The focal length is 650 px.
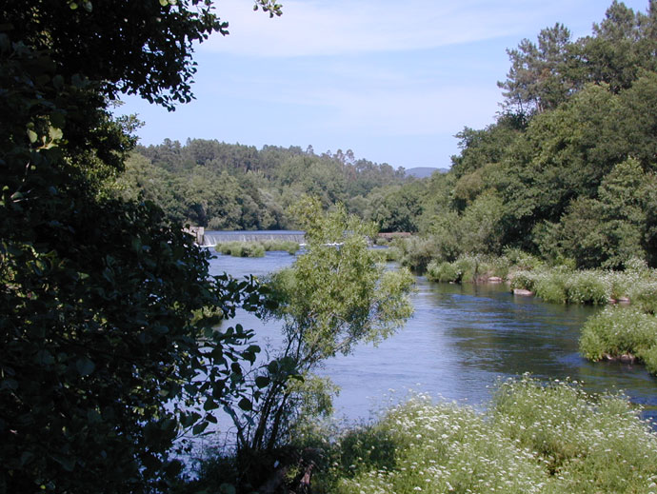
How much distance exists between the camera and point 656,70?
50281 mm

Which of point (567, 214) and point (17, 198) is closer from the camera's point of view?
point (17, 198)

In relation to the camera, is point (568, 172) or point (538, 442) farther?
point (568, 172)

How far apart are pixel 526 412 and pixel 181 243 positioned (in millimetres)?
9065

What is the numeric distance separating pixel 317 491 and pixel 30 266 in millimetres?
7317

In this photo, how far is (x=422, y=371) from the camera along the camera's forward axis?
1706 cm

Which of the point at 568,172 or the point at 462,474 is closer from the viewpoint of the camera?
the point at 462,474

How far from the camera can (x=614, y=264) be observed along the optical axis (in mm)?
32875

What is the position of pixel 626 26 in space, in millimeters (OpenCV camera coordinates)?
(29824, -22141, 65312)

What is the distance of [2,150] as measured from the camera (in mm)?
2240

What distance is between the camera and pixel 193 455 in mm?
10227

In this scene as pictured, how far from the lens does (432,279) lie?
4100 cm

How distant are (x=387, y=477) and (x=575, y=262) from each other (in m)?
31.1

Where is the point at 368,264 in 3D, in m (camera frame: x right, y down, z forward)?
(0.70, 0.30, 11.30)

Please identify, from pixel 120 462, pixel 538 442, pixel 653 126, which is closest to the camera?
pixel 120 462

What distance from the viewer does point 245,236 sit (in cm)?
7231

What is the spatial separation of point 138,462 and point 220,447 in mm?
8177

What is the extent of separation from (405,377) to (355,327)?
5.72 meters

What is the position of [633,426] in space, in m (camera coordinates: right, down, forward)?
(4.80, 2.83, 10.26)

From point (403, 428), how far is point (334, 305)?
2242 millimetres

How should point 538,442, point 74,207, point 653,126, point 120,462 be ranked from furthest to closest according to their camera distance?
point 653,126, point 538,442, point 74,207, point 120,462

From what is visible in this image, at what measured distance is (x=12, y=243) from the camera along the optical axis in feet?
8.56

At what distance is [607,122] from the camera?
123 ft
